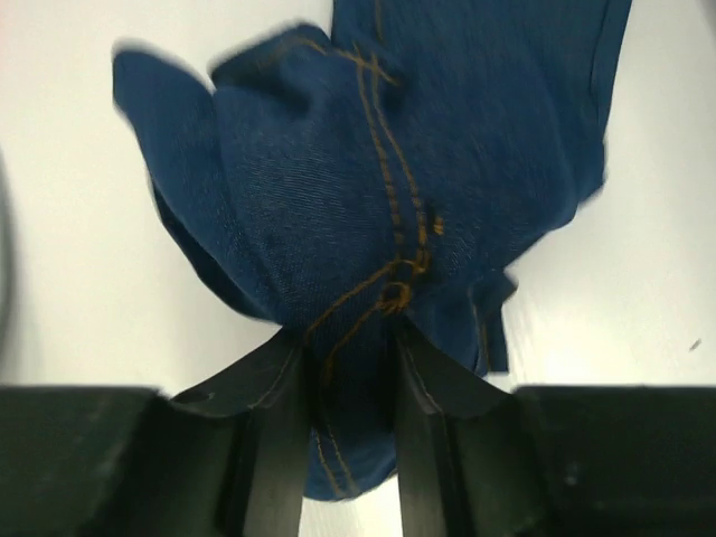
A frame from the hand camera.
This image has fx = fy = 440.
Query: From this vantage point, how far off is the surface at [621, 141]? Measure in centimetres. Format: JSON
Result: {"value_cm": 28.9}
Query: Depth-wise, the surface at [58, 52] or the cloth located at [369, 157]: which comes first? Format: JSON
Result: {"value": "cloth located at [369, 157]"}
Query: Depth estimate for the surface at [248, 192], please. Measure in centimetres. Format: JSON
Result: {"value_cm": 13.5}
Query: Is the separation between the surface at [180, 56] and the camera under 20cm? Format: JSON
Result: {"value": false}
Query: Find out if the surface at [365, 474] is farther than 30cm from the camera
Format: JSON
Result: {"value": false}
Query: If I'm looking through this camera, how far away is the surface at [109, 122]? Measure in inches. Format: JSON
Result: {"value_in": 13.6}
